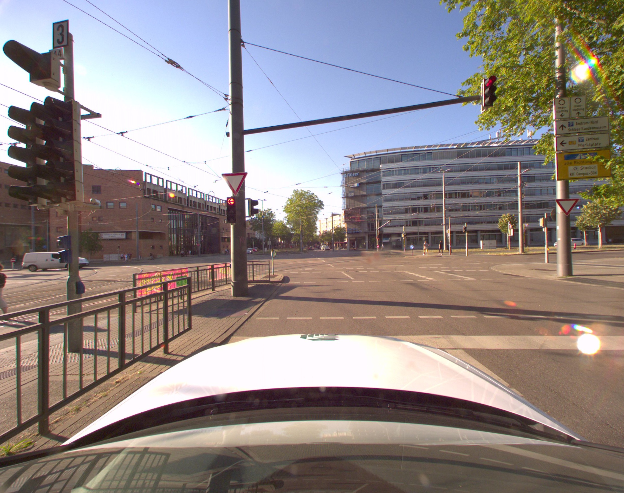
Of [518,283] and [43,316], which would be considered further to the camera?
[518,283]

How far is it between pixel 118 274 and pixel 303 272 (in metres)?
14.0

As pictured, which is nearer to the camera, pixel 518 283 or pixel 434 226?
pixel 518 283

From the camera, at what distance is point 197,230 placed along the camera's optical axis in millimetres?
68317

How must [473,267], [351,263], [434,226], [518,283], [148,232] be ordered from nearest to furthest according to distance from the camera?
[518,283]
[473,267]
[351,263]
[148,232]
[434,226]

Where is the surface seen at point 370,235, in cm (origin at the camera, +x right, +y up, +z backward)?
(1564, 268, -6752)

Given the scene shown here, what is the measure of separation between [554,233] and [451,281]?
234 ft

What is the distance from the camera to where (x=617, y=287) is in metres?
7.78

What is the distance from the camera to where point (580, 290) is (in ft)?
24.3

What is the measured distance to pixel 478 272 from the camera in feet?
41.6

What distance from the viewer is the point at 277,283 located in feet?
32.9

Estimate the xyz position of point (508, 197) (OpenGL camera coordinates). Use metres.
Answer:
(47.05, 11.52, -57.19)

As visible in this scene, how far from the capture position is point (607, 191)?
30.6 ft

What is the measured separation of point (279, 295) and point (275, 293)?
1.52ft

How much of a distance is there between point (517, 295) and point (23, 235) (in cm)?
7234

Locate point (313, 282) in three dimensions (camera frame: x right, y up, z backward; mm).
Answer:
(-114, -1573, -9829)

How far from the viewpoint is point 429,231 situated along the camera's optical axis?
58297 mm

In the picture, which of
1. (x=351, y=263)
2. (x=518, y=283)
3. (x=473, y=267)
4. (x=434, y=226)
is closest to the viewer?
(x=518, y=283)

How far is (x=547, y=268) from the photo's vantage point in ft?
42.6

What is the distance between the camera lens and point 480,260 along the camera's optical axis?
775 inches

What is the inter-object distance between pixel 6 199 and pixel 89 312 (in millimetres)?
74402

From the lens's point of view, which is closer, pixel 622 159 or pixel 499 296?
pixel 499 296

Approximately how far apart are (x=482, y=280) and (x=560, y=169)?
19.6ft
